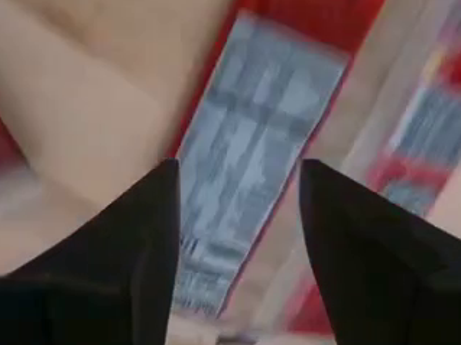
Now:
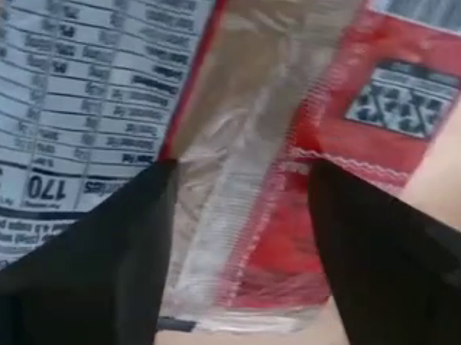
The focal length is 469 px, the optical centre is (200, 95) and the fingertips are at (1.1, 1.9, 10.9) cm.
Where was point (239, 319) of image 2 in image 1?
[288, 340]
